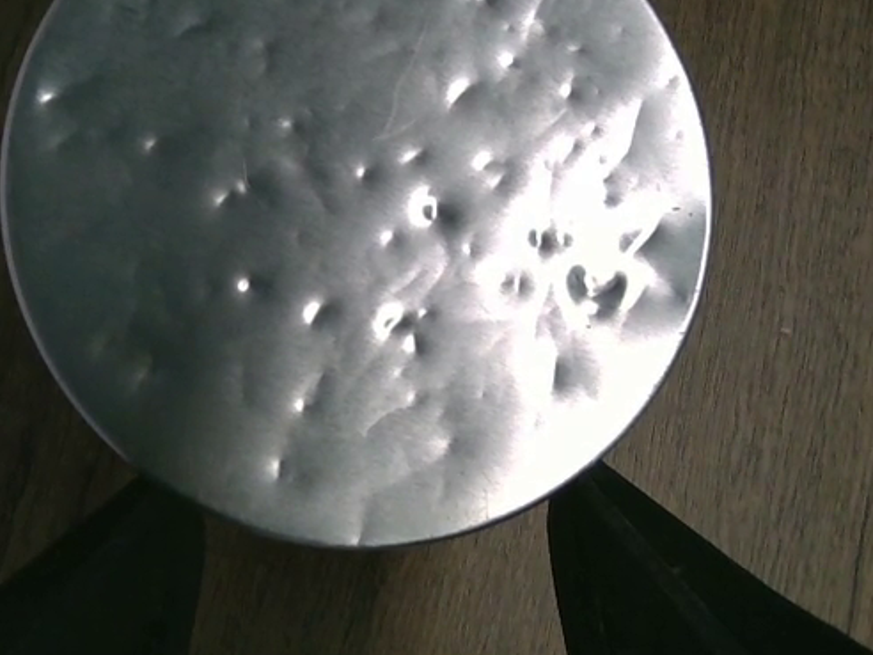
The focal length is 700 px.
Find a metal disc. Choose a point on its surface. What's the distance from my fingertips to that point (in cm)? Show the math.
Where the fingertips would meet: at (377, 501), depth ≈ 9.5 cm
Metal disc: at (355, 160), depth ≈ 7.6 cm
Forward = object depth − fingertip depth = 7.6 − 9.5 = -1.9 cm
Right of the fingertips ≈ -0.2 cm
Down from the fingertips ≈ -4.4 cm
Total distance = √(forward² + right² + down²) = √((-1.9)² + (-0.2)² + (-4.4)²) = 4.8 cm
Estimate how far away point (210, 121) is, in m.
0.076
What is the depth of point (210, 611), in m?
0.138
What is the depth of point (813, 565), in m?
0.142
